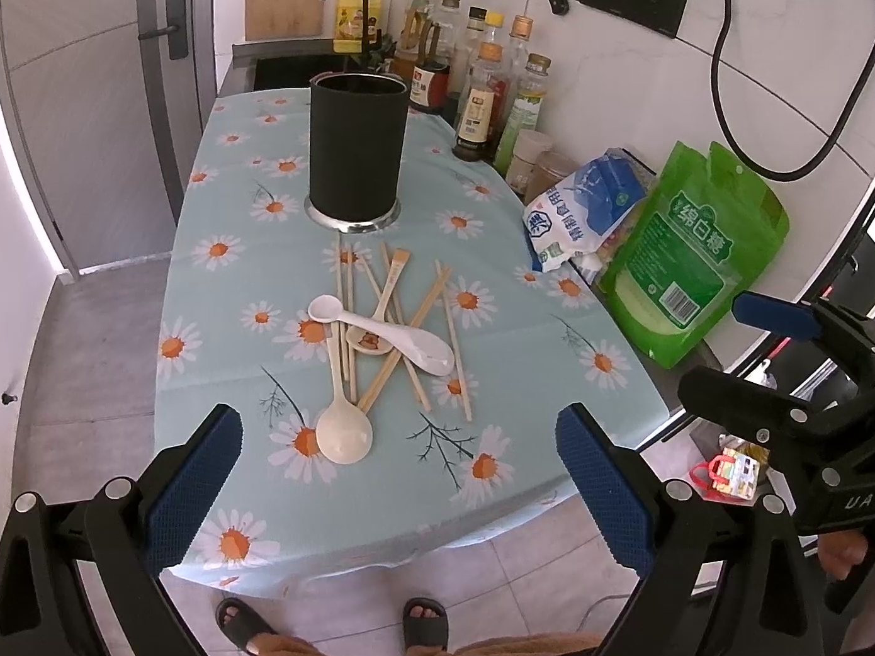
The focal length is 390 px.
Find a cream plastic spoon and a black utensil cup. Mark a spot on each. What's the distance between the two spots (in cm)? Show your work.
Cream plastic spoon: pixel (417, 344), depth ~ 32.1 cm
Black utensil cup: pixel (357, 110), depth ~ 34.3 cm
Offset across the image ~ 22.6 cm
Depth offset = 34.3 - 32.1 = 2.2 cm
Total distance = sqrt(offset across the image**2 + depth offset**2) = sqrt(22.6**2 + 2.2**2) = 22.7 cm
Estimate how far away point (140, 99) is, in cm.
101.5
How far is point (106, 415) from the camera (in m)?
1.041
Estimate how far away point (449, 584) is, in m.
0.875
